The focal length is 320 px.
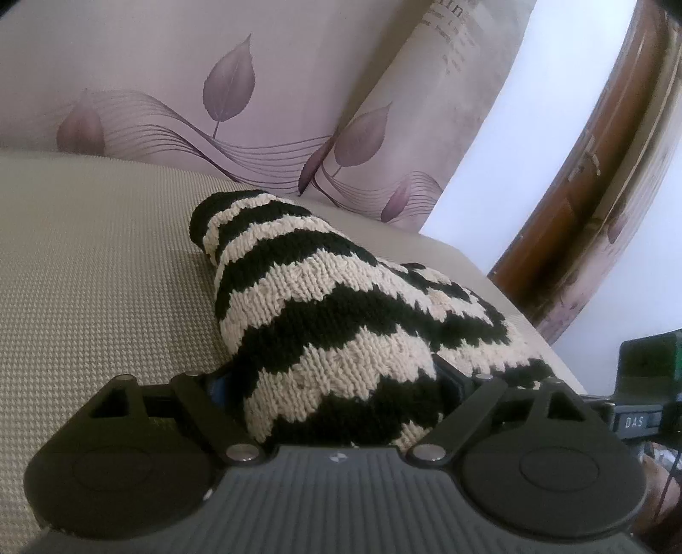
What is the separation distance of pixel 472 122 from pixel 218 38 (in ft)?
1.240

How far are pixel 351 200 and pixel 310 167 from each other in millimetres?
75

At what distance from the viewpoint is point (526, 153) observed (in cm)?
54.7

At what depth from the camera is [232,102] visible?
27.5cm

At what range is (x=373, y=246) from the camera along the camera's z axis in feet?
1.211

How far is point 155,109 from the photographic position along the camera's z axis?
23.6cm

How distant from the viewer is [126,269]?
14.6cm

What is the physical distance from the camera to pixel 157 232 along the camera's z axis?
18.7 centimetres

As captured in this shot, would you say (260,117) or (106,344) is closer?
(106,344)

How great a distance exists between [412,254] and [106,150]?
0.388m

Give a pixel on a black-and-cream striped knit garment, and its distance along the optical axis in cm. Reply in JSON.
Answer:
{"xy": [333, 315], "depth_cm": 10.3}

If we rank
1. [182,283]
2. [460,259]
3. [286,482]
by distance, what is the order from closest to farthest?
[286,482], [182,283], [460,259]

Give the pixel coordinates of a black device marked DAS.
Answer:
(640, 409)

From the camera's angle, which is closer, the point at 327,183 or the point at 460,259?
the point at 327,183

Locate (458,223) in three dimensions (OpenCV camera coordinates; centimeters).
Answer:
(24.9, -12.3, 59.9)

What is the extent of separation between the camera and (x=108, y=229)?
0.533 feet

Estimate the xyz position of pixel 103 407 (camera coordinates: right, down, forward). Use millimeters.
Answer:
(-65, 35, 68)

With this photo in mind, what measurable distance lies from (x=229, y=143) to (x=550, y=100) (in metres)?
0.629

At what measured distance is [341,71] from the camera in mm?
297
